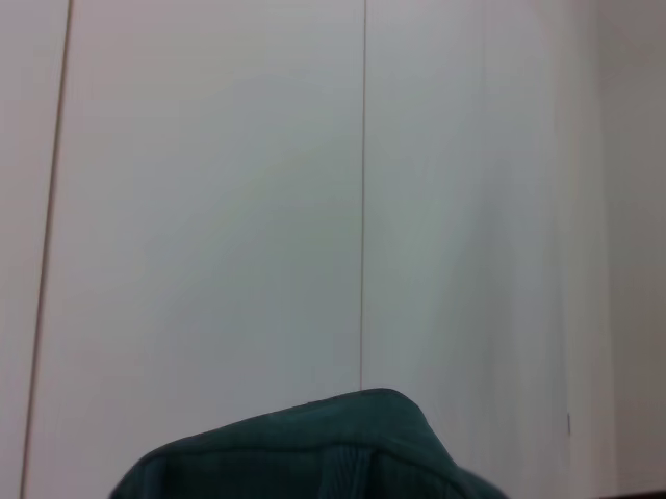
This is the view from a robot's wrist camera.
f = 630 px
Let me check the distance from the spot at pixel (612,385) to the spot at pixel (154,250). Give it in inches. Leave out the unit.
41.5
Need to know the nearer one: the spot at pixel (608,157) or the spot at pixel (154,250).
spot at pixel (154,250)
Which has more distance from the camera: the spot at pixel (376,309) or the spot at pixel (612,385)?
spot at pixel (612,385)
How far away from the viewer does the spot at pixel (483,360) sit (inches)? Leave out the unit.
33.7
Depth-wise, how much farther is the spot at pixel (367,243) than the spot at pixel (48,97) (inches)? Leave out the unit.
10.2
